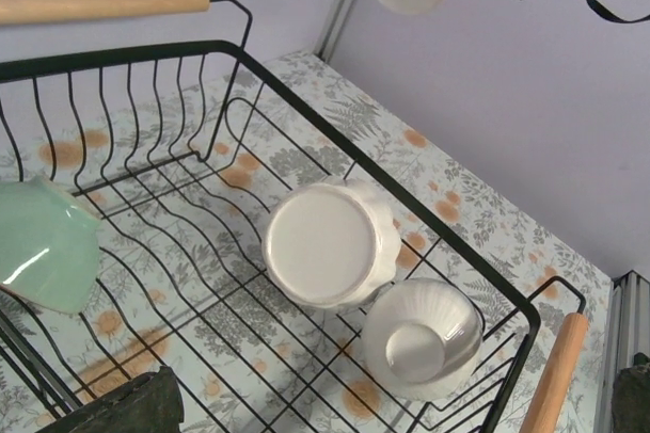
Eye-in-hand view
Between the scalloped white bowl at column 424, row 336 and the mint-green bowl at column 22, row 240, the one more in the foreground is the mint-green bowl.
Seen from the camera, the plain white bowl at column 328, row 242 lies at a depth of 43.9 cm.
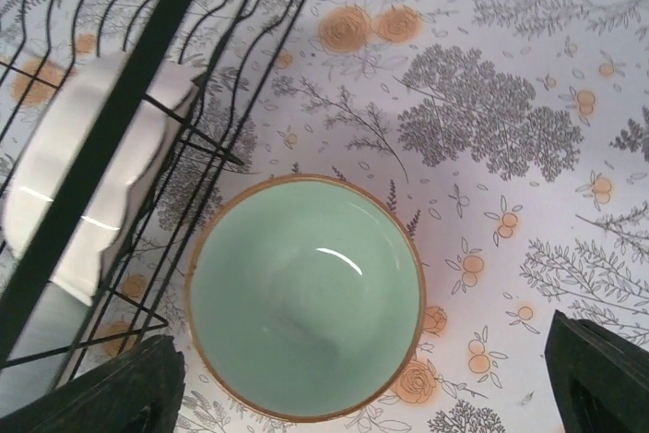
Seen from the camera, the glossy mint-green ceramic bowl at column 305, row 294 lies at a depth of 24.1 cm.
